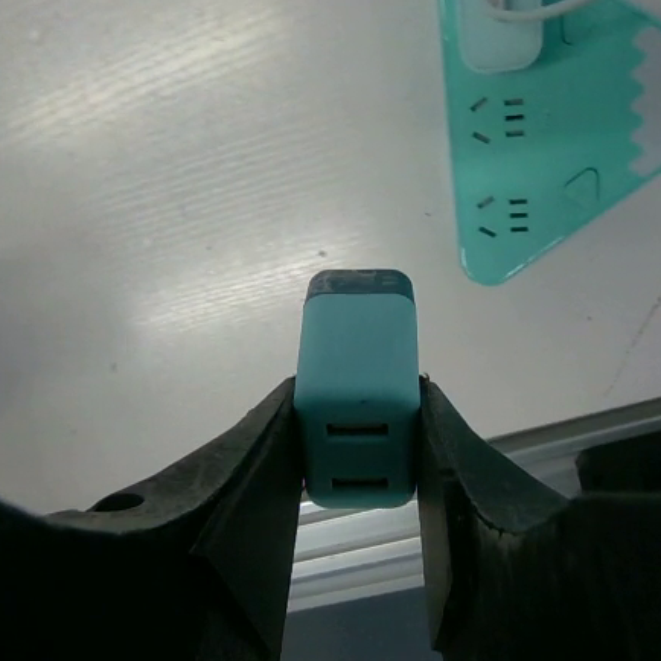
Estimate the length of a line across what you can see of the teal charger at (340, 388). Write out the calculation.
Real size ≈ 2.5 cm
Edge pixels: (296, 388), (419, 388)
Apparent size = 419 - 296 = 123 px
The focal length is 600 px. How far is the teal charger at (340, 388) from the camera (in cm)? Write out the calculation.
Depth = focal length · real size / apparent size = 600 · 2.5 / 123 = 12.2 cm
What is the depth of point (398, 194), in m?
0.300
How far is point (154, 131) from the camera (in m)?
0.295
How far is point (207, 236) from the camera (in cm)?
31.5
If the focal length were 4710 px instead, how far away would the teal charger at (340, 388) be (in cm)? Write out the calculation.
Depth = focal length · real size / apparent size = 4710 · 2.5 / 123 = 95.7 cm
